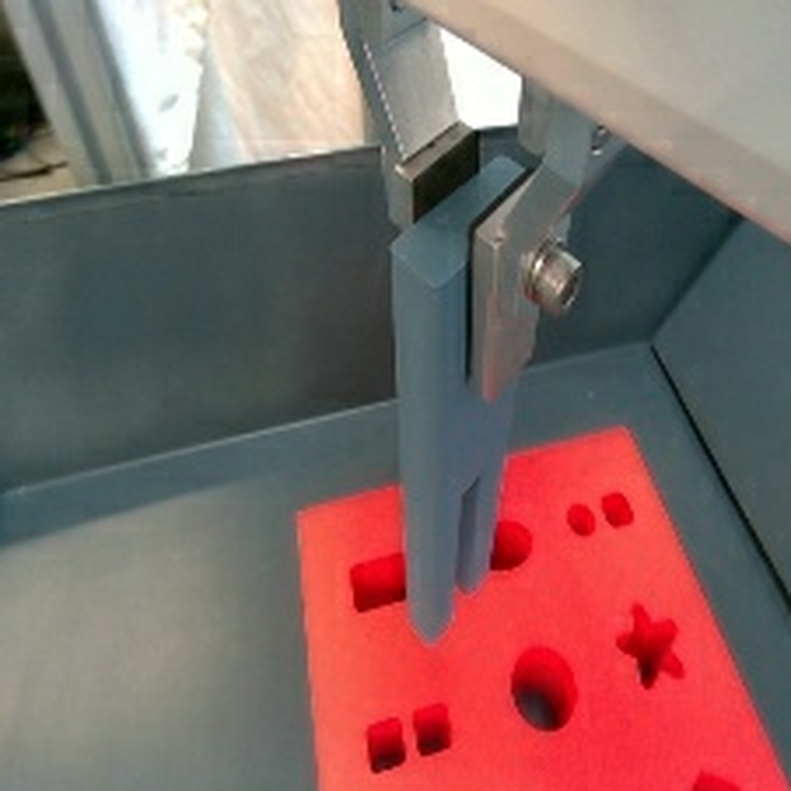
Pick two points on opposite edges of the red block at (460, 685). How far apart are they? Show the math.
Physical size ≈ 23.0 cm
Edge pixels: (311, 699), (733, 661)
Apparent size = √((733 - 311)² + (699 - 661)²) = 424 px
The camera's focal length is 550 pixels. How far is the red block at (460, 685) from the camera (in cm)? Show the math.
Depth = focal length × physical size / apparent size = 550 × 23.0 / 424 = 29.8 cm
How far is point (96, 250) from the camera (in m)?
0.336
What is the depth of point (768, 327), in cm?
40.9
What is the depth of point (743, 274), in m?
0.429
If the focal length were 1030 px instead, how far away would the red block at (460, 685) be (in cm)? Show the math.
Depth = focal length × physical size / apparent size = 1030 × 23.0 / 424 = 55.9 cm
